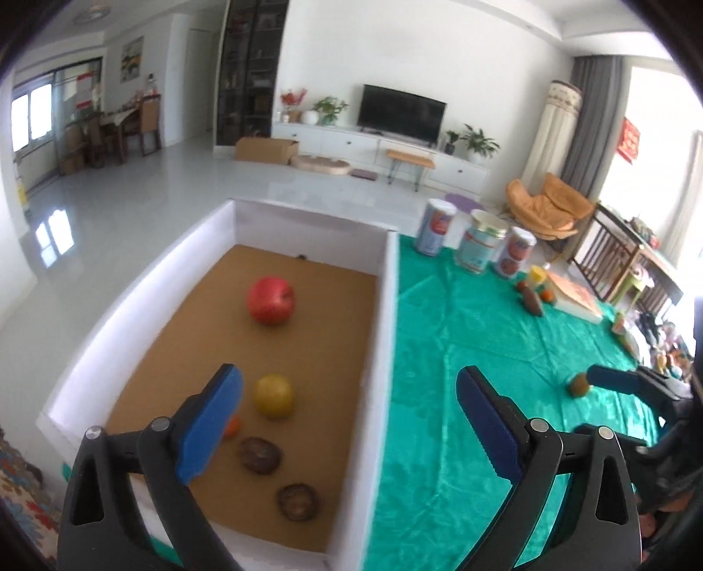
At which pixel can you see a yellow fruit, and how far away, in centimeters? (Use "not visible" if it's out of view.) (273, 395), 26 centimetres
Give the pixel coordinates of the green cloth. (Use "not visible" if it's out of view.) (483, 351)
From where this photo was taken, how far away is the spot at pixel (559, 341)? (Unit: centimeters) approx. 44 centimetres
Looking at this photo, what's the depth of the white box at (386, 307)? (Unit: centimeters)
(Use "not visible" if it's out of view.) approx. 30 centimetres
